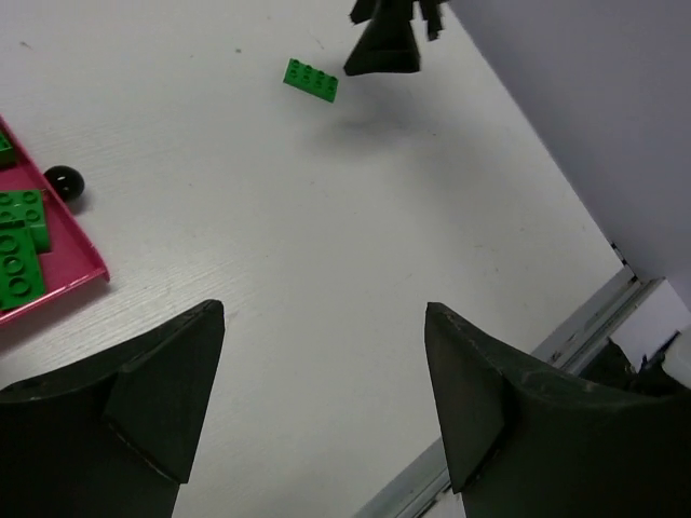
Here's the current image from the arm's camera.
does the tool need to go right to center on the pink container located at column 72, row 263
nope

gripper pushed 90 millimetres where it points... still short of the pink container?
yep

